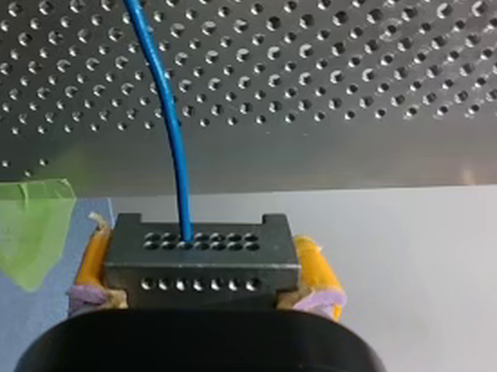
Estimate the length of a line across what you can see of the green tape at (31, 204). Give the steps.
Physical span ≈ 8.4 cm
Edge pixels: (20, 285), (32, 181)
Span in pixels = √((32 − 20)² + (285 − 181)²) = 105 px
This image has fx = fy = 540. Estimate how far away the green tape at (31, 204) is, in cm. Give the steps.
Distance = focal length × physical span / span in pixels = 540 × 8.4 / 105 = 43.2 cm
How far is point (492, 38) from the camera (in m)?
0.335
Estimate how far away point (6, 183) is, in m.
0.440
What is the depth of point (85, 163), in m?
0.421
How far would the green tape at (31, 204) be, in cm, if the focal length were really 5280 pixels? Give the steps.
Distance = focal length × physical span / span in pixels = 5280 × 8.4 / 105 = 422.4 cm
